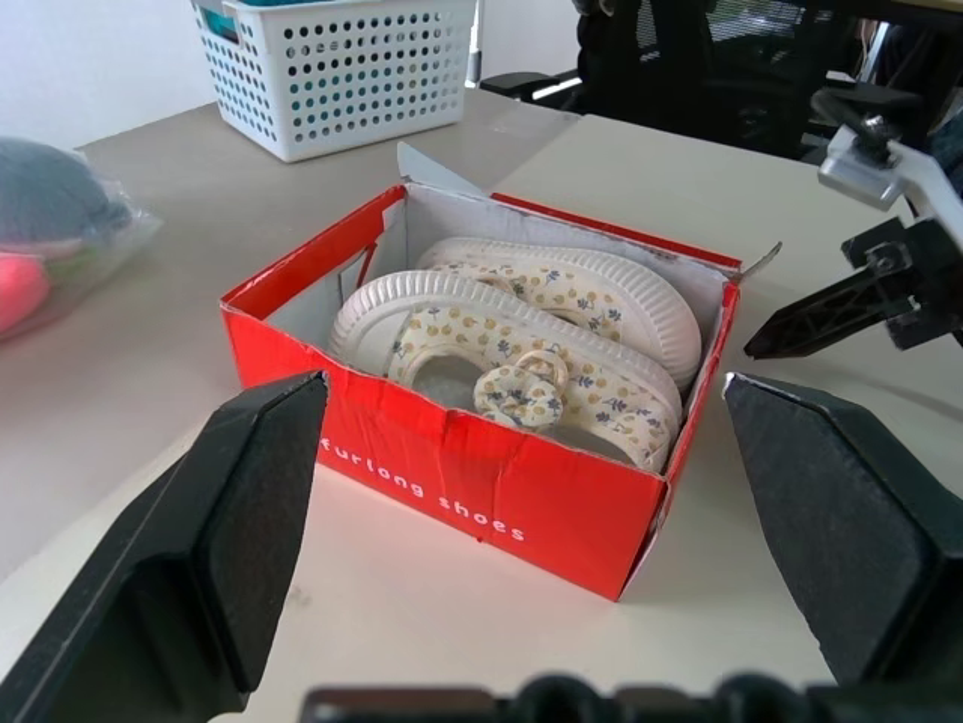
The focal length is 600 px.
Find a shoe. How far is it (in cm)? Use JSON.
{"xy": [604, 292], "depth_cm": 28.4}
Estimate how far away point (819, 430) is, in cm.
7.7
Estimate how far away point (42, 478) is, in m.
0.26
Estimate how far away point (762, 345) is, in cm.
32.3
